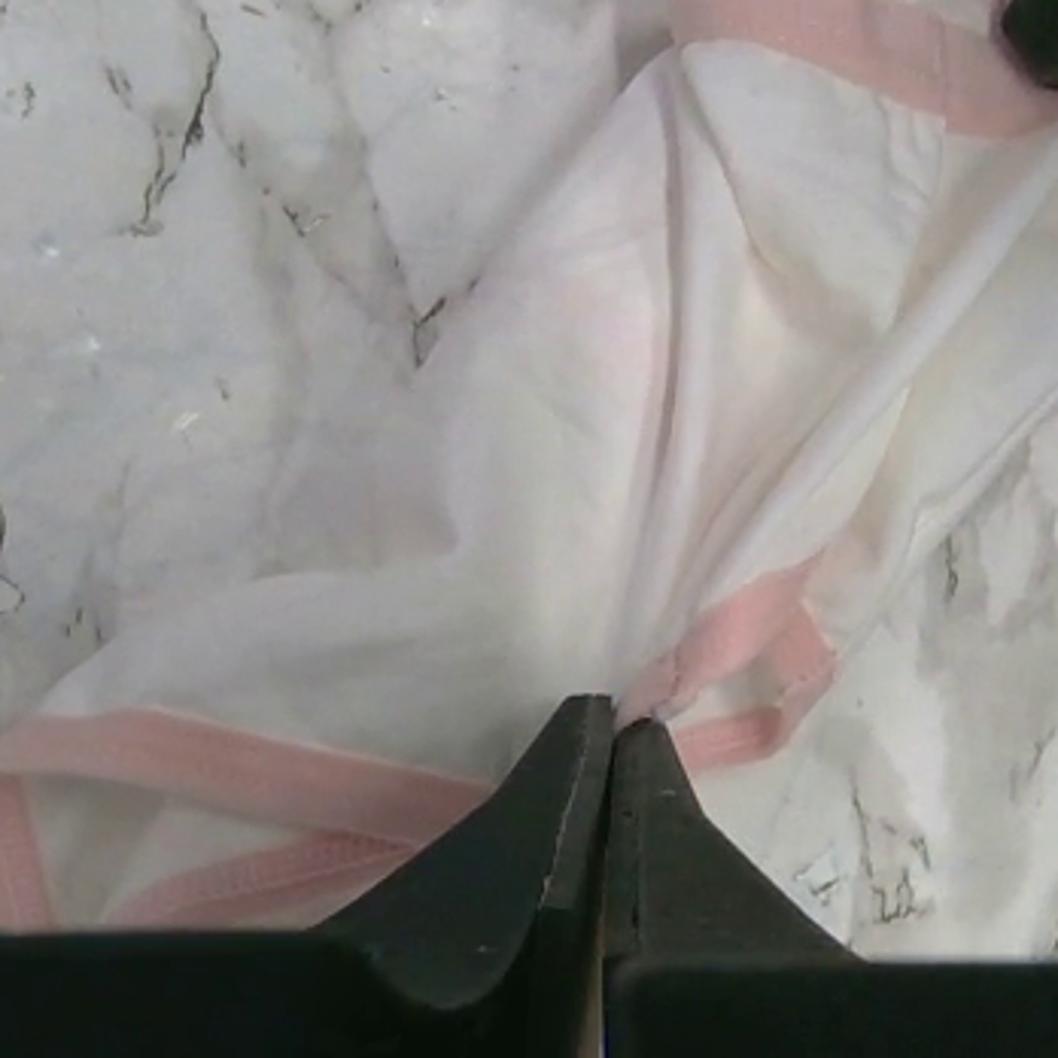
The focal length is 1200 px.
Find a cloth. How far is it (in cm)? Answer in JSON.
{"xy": [837, 250], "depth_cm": 15.2}
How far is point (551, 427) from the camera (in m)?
0.151
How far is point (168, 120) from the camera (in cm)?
15.3
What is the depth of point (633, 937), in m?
0.079
